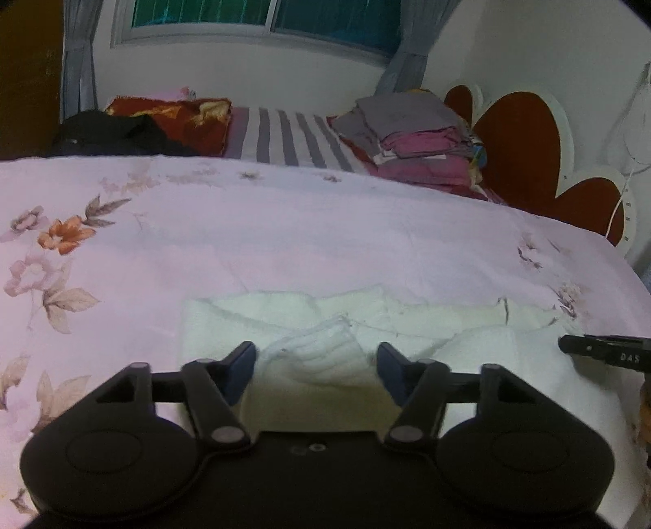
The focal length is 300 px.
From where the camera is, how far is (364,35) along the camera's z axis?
52.64 inches

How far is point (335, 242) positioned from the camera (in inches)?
10.65

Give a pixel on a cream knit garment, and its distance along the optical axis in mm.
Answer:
(317, 358), 165 mm

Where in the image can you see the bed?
[285, 244]

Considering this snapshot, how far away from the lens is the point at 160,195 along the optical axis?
0.26 m

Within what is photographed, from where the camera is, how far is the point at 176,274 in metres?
0.20

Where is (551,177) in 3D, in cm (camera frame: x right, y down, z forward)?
(96.2, -40.5, 92.6)

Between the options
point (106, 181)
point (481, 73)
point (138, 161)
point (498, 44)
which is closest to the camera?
point (106, 181)

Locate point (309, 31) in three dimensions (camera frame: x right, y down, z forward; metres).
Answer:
(-0.055, -1.360, 1.278)

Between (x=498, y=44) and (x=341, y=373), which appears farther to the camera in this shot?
(x=498, y=44)

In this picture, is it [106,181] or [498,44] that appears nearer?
[106,181]

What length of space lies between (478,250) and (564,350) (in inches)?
6.38

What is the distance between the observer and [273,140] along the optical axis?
1.14 metres

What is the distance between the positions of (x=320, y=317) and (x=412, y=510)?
6.71 inches

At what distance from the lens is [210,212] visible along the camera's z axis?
0.846 ft

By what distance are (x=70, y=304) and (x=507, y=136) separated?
1.60 m

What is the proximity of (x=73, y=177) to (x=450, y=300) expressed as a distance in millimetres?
424

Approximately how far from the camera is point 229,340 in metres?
0.18

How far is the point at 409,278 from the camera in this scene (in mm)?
261
